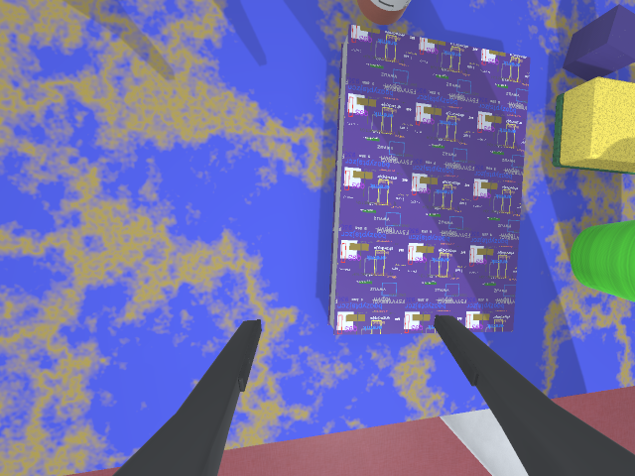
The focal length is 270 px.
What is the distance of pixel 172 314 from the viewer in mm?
208

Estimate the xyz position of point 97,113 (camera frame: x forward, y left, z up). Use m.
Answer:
(0.196, 0.160, 0.091)

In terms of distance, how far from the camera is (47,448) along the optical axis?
19.6cm

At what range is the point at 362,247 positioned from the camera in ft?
0.685

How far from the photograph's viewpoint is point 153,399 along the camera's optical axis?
20.8cm

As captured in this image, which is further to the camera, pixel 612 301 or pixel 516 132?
pixel 612 301

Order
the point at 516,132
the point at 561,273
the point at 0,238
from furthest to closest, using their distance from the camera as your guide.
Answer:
the point at 561,273, the point at 516,132, the point at 0,238

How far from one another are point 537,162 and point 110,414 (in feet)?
1.401

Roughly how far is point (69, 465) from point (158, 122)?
26.4 cm

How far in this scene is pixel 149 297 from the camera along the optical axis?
0.205 meters

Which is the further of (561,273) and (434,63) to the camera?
(561,273)

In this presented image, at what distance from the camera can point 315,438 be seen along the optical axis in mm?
913

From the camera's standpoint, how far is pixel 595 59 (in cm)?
24.2

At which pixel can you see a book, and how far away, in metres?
[426,184], 0.216 metres

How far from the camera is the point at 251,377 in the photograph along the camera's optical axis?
22.0 cm

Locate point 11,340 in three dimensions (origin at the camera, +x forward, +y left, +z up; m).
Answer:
(0.191, 0.218, -0.073)

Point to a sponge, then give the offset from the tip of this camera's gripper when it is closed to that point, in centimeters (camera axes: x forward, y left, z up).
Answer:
(596, 127), offset (13.1, -22.7, 12.5)

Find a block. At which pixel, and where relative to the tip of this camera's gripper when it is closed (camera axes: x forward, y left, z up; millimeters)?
(602, 45), offset (132, -233, 196)

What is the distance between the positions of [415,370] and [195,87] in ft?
0.988

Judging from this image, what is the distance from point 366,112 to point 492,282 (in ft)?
0.578
